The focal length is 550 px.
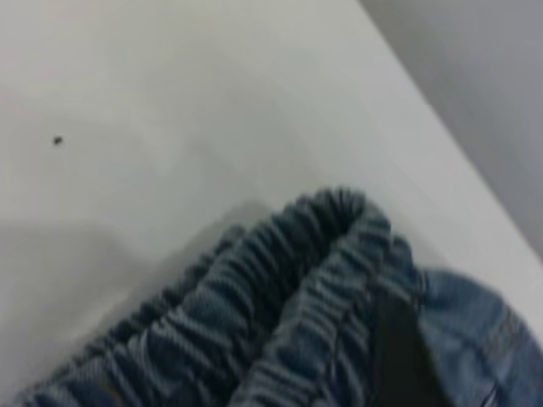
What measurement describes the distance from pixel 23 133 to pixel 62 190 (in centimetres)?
2.0

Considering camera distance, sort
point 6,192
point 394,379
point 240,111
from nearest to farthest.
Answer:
point 394,379
point 6,192
point 240,111

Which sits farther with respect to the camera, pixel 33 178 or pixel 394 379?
pixel 33 178

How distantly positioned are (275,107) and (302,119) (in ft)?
0.049

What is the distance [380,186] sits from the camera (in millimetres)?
258

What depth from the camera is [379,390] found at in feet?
0.288

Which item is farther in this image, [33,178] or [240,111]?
[240,111]

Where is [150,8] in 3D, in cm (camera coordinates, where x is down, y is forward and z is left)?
(-7.3, 20.9, 4.5)

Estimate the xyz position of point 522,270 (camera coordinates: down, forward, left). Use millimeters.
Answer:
(38, 312, -142)

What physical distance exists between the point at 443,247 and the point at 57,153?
0.187m

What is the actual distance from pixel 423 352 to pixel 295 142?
5.76 inches

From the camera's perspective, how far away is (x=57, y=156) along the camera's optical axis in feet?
0.551

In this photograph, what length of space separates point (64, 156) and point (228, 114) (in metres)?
0.069

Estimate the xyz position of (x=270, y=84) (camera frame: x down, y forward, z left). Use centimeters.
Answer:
(-5.1, 23.6, 0.0)

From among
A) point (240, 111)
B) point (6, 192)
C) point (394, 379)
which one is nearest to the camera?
point (394, 379)

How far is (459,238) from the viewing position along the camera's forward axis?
283 mm

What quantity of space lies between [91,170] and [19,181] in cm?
2.2

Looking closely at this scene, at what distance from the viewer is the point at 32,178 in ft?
0.528

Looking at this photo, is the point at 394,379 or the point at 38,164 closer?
the point at 394,379

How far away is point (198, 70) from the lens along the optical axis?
21.4cm

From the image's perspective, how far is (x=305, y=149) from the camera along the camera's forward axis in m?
0.237

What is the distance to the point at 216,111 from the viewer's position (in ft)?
0.698

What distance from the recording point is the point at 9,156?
158 millimetres
